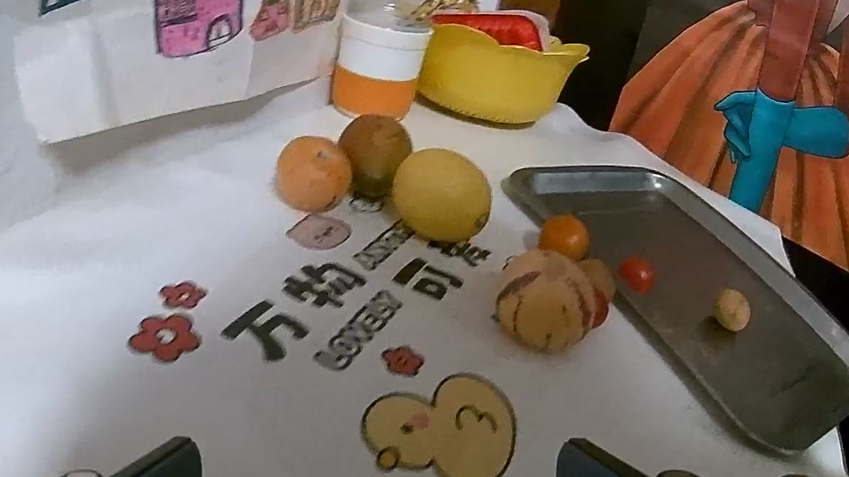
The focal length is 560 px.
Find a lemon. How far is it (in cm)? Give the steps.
Location: (441, 194)
Edge pixels: (391, 186), (491, 206)
Apparent size = sqrt((491 - 391)^2 + (206 - 186)^2) = 102 px
Real size: about 6.0 cm
Depth = focal length * real size / apparent size = 560 * 6.0 / 102 = 32.9 cm
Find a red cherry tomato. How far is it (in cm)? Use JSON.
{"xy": [637, 274], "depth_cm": 33.0}
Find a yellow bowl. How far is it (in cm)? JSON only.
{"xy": [498, 77], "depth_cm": 49.9}
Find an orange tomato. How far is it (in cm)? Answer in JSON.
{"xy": [562, 236], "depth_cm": 33.3}
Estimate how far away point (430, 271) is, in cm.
31.5
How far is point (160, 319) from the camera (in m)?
0.238
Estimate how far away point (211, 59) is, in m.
0.342
